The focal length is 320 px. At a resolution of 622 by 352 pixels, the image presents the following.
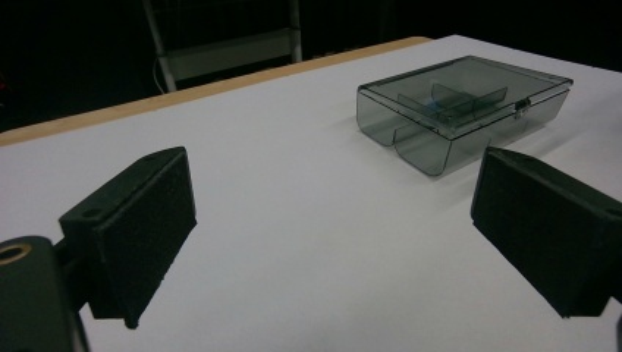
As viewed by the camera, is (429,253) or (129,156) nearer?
(429,253)

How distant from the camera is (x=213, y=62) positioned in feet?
5.50

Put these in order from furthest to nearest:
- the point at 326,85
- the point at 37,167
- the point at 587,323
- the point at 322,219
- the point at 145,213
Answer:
the point at 326,85
the point at 37,167
the point at 322,219
the point at 587,323
the point at 145,213

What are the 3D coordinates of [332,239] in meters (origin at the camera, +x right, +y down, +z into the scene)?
(0.017, 0.047, 0.233)

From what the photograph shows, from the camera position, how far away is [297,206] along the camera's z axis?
26.3cm

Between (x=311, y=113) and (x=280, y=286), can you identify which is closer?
(x=280, y=286)

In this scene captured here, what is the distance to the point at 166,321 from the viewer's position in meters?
0.18

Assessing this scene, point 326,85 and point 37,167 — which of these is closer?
point 37,167

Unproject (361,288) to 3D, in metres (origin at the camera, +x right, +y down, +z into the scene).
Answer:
(0.033, 0.071, 0.200)

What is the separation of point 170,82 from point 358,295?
167.6 cm

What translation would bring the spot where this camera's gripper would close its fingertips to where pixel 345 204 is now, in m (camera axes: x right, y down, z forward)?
(0.019, 0.017, 0.150)

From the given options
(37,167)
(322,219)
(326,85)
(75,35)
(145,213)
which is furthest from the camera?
(75,35)

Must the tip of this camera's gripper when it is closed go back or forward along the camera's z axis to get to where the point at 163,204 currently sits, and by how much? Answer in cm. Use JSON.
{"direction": "back", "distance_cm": 3.5}

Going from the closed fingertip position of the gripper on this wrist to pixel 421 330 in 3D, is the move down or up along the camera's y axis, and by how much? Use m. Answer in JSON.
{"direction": "down", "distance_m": 0.080}

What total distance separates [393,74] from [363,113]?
228 millimetres

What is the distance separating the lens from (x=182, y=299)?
0.20 meters

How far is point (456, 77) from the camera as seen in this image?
1.321ft

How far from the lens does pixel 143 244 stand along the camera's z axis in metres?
0.07

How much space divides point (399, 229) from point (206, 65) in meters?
1.67

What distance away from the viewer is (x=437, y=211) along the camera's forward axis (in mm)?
252

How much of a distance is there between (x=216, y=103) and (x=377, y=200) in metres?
0.28

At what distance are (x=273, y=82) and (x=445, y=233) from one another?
36.3 cm

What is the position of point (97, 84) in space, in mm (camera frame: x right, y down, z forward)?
(-1065, -458, 1584)

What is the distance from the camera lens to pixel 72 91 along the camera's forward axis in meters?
1.56

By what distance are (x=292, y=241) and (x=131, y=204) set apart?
174 millimetres

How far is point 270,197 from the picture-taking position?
0.897 feet

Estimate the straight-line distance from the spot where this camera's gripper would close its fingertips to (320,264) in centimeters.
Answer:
11.6
